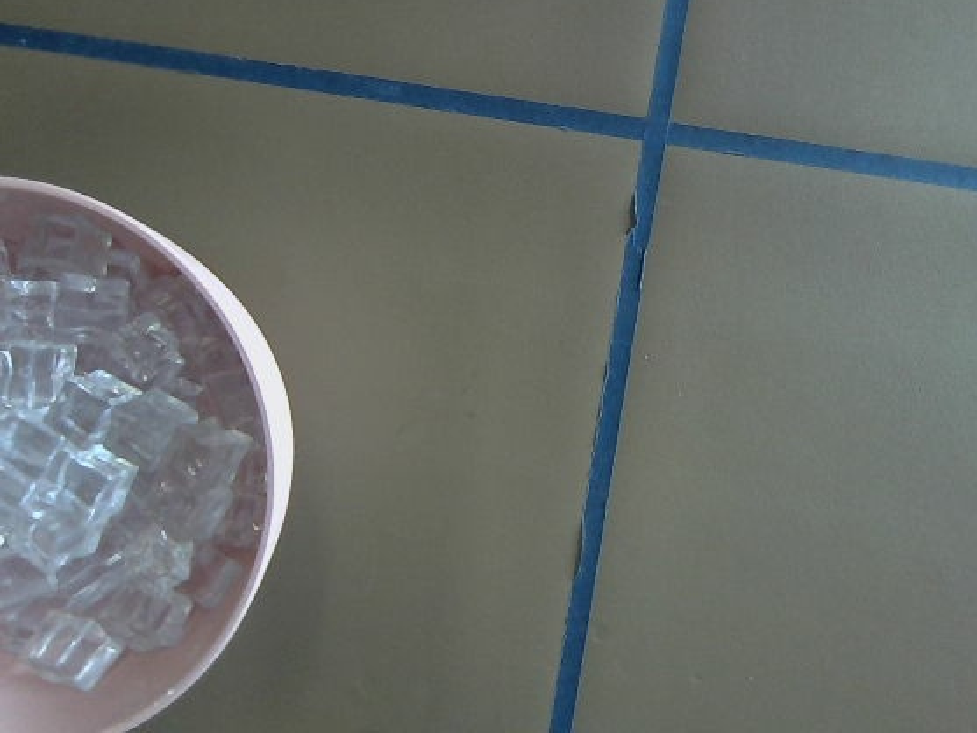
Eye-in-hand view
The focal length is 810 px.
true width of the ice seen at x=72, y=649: 3.1 centimeters
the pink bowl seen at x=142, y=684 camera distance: 30.2 centimeters
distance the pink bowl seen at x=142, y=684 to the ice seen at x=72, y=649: 3.5 centimeters
